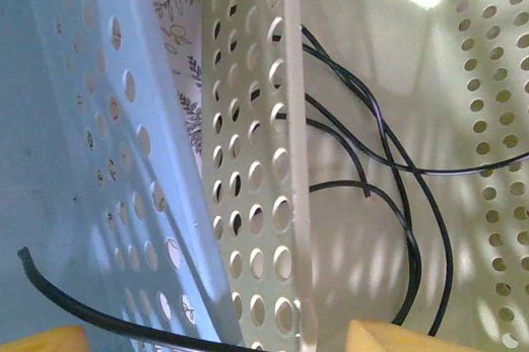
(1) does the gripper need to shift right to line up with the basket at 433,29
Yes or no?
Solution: yes
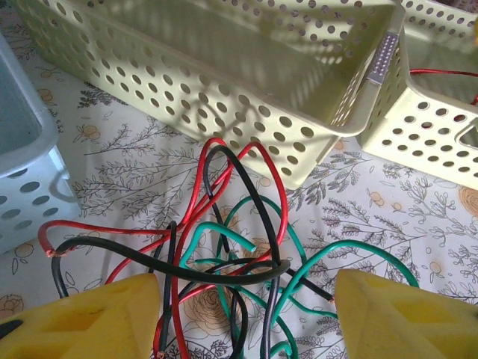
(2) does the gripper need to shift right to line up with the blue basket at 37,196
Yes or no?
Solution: no
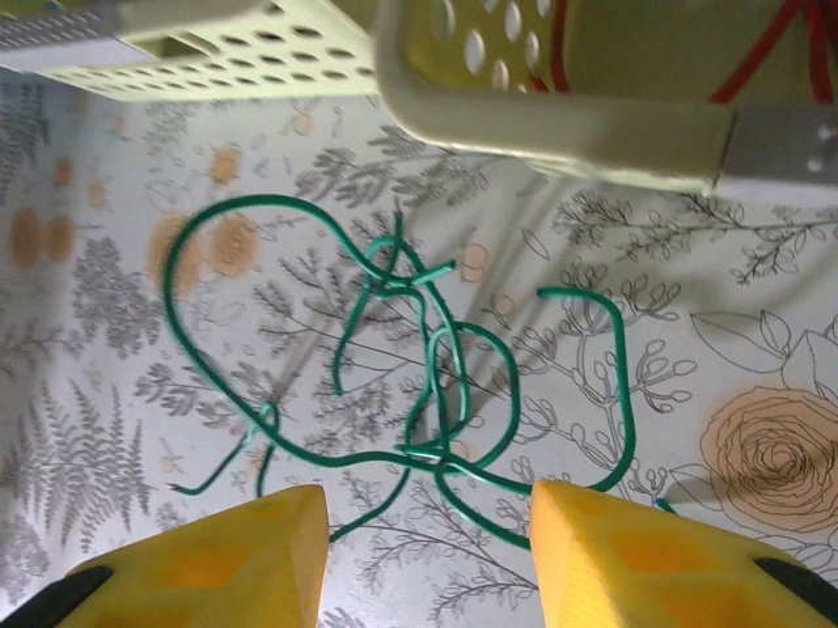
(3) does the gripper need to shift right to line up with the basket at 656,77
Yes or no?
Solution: yes
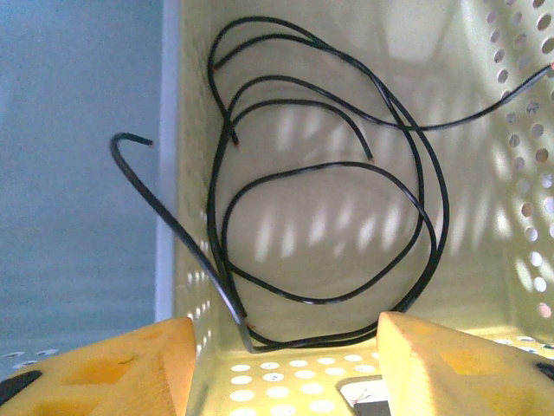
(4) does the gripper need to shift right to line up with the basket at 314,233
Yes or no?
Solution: yes
